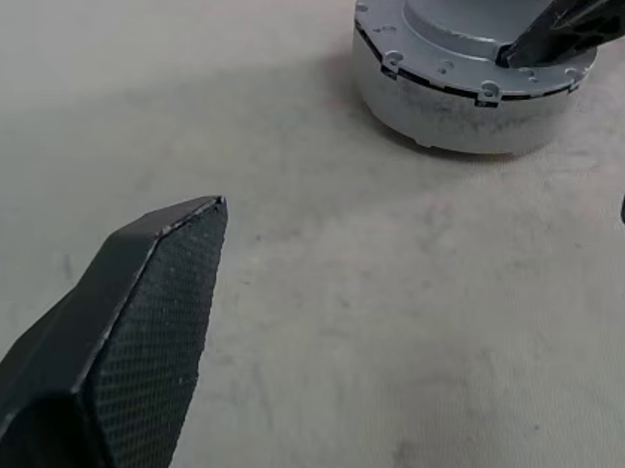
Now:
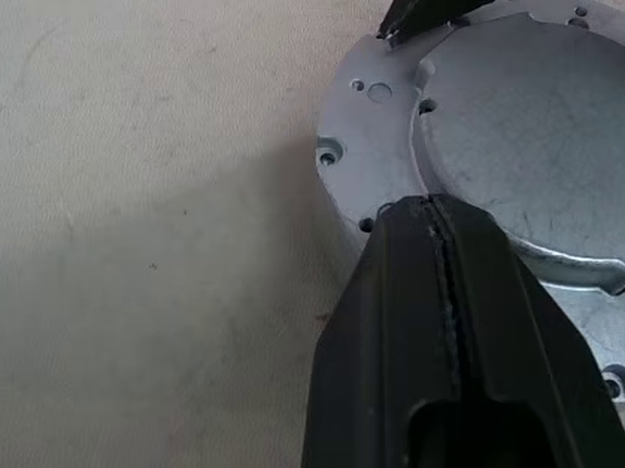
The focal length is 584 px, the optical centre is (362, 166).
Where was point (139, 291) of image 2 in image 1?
[266, 99]
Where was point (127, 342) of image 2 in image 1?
[259, 114]
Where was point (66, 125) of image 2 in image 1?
[232, 41]
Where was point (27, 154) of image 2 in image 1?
[212, 49]
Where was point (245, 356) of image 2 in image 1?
[317, 124]
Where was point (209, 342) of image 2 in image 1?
[300, 117]
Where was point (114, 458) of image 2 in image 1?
[251, 148]
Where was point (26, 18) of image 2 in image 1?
[212, 1]
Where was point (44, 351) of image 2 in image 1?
[219, 113]
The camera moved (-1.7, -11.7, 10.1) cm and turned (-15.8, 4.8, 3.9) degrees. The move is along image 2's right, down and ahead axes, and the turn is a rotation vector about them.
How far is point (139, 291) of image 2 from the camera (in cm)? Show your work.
In image 1: (266, 99)
Lens distortion: small
Without the rotation = (266, 99) rotated by (15.8, -4.8, -3.9) degrees = (195, -68)
Parallax in y = -68 - 291 = -359 px
Pixels from centre = -68 - 166 = -234 px
Depth = (focal length × move down - pixels from centre × move ahead) / parallax = (584 × (-11.7) - (-234) × 10.1) / (-359) = (-6832.8 - (-2363.4)) / (-359) = -4469.4 / (-359) = 12.4 cm
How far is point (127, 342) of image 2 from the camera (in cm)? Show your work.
In image 1: (259, 114)
Lens distortion: small
Without the rotation = (259, 114) rotated by (15.8, -4.8, -3.9) degrees = (189, -50)
Parallax in y = -50 - 342 = -392 px
Pixels from centre = -50 - 166 = -216 px
Depth = (focal length × move down - pixels from centre × move ahead) / parallax = (584 × (-11.7) - (-216) × 10.1) / (-392) = (-6832.8 - (-2181.6)) / (-392) = -4651.2 / (-392) = 11.9 cm
